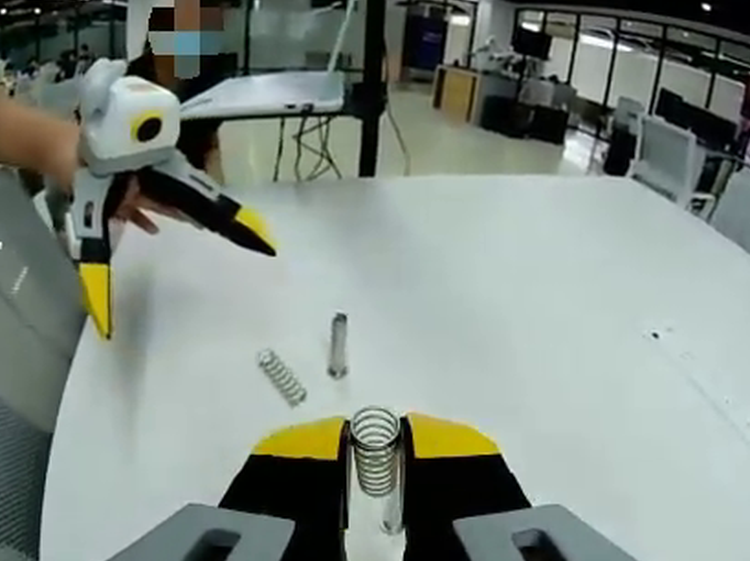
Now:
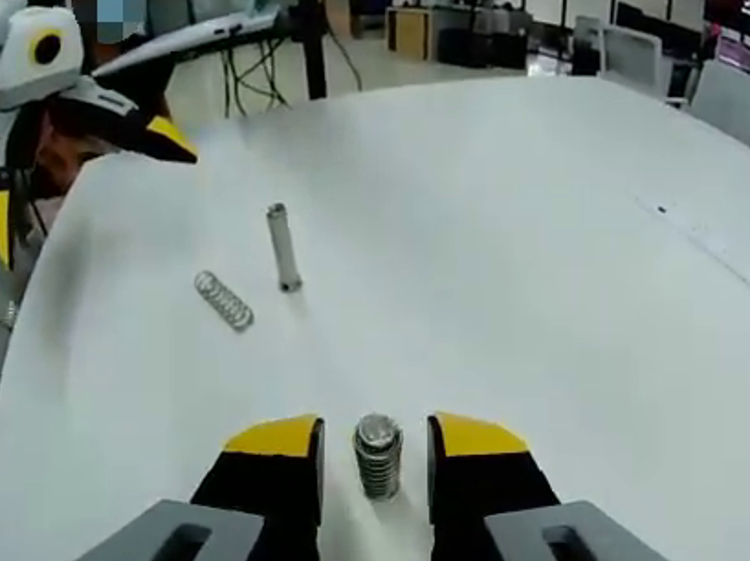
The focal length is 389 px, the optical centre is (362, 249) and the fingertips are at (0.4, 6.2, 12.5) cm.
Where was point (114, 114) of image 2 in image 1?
[204, 197]
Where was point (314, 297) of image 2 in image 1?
[356, 386]
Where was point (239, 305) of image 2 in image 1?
[293, 382]
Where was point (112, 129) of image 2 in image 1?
[199, 208]
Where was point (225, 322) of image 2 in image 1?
[281, 395]
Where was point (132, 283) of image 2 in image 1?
[199, 347]
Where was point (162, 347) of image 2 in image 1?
[226, 410]
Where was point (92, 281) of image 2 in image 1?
[158, 336]
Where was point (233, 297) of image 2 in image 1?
[289, 374]
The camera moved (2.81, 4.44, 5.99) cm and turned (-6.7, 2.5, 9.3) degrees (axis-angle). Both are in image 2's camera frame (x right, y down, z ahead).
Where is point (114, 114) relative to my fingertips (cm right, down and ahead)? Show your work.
In image 1: (204, 197)
Lens distortion: too large to triangulate
Depth ≈ 22.6 cm
Right of the camera ≈ -17.8 cm
Down from the camera ≈ -9.7 cm
From the fingertips = (right, down, depth) - fingertips = (-17.8, -9.7, 22.6) - (0.4, 6.2, 12.5) = (-18.2, -15.9, 10.1) cm
Would the fingertips close on that exact spot? no
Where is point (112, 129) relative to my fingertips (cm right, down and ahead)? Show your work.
In image 1: (199, 208)
Lens distortion: too large to triangulate
Depth ≈ 22.9 cm
Right of the camera ≈ -18.0 cm
Down from the camera ≈ -8.6 cm
From the fingertips = (right, down, depth) - fingertips = (-18.0, -8.6, 22.9) - (0.4, 6.2, 12.5) = (-18.4, -14.8, 10.4) cm
Would the fingertips close on that exact spot? no
